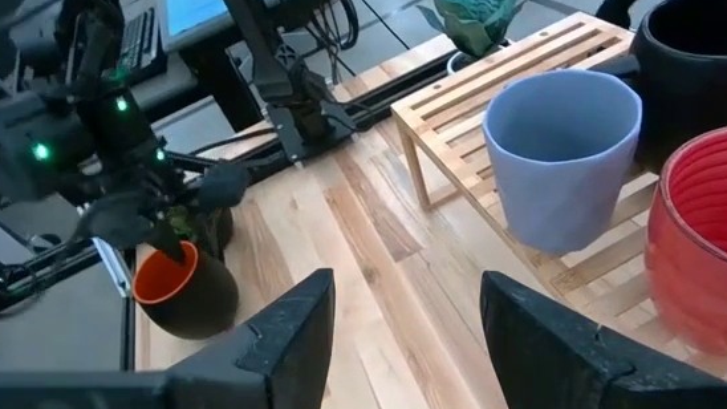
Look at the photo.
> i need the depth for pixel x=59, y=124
34.4 cm.
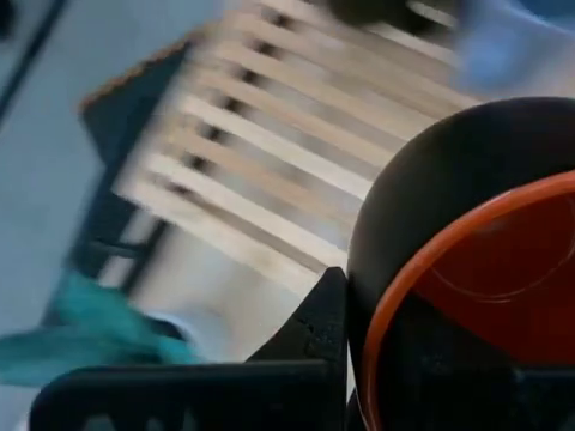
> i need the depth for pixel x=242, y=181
34.3 cm.
